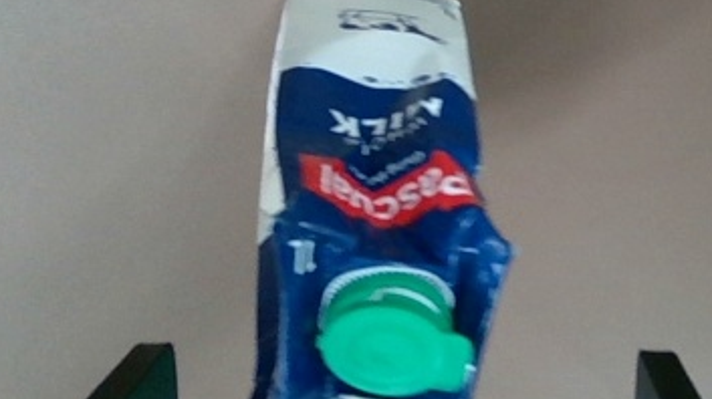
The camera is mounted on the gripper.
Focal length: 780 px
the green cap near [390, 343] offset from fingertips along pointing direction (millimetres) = 15
